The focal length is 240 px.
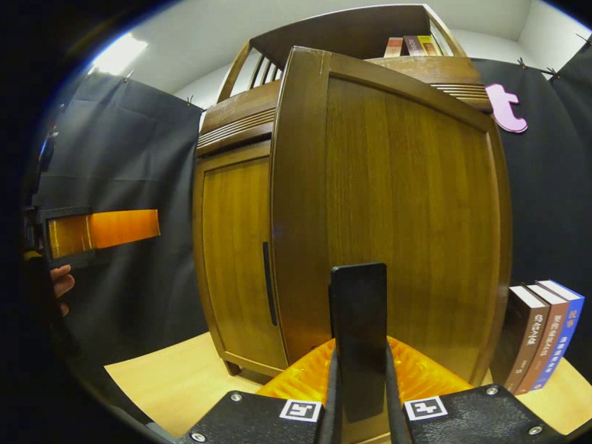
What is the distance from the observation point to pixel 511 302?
0.288 metres

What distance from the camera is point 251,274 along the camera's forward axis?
41.0 cm

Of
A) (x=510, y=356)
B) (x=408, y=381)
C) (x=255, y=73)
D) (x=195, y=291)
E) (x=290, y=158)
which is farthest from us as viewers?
(x=195, y=291)

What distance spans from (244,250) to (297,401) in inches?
14.34

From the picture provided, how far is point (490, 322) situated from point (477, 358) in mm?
74

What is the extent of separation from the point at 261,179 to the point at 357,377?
1.198 feet

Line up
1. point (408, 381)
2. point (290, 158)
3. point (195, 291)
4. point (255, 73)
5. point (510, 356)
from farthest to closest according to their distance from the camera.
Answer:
point (195, 291) → point (255, 73) → point (510, 356) → point (290, 158) → point (408, 381)

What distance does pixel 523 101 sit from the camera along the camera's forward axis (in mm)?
453

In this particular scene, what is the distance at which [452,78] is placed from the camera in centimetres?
22.8

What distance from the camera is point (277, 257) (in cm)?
14.2

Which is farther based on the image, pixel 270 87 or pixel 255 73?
pixel 255 73

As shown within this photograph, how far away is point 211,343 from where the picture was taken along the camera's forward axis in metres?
0.711

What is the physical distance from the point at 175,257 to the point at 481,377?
4.284ft

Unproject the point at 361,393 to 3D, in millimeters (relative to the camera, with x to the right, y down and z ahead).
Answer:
(31, 120, 100)

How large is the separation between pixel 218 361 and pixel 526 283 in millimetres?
1095

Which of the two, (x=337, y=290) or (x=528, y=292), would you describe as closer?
(x=337, y=290)

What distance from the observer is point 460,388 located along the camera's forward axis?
5.2cm

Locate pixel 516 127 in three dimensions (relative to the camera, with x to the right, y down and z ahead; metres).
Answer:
(0.779, -0.440, 0.488)

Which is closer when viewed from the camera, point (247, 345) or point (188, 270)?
point (247, 345)

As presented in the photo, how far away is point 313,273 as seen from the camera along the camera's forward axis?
0.151 m

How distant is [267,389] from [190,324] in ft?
4.168

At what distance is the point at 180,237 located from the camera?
1143mm

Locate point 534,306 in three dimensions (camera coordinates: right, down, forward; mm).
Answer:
(376, 157, 192)
